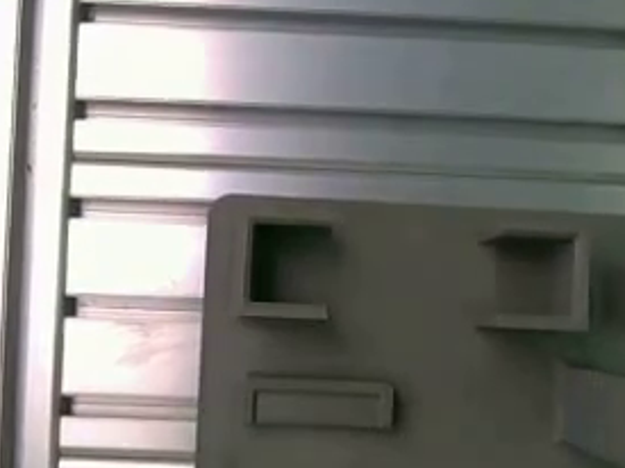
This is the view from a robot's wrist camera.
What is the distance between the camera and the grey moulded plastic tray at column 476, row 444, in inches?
Approximately 14 in.
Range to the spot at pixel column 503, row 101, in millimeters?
It's about 371 mm away.
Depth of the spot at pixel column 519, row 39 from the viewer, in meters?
It's roughly 0.37 m from the lens.
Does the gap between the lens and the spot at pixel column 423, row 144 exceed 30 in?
No.
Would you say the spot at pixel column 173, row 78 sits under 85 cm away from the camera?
Yes.
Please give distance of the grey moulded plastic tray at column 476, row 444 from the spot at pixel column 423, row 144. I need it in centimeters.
About 12 cm, straight-line.
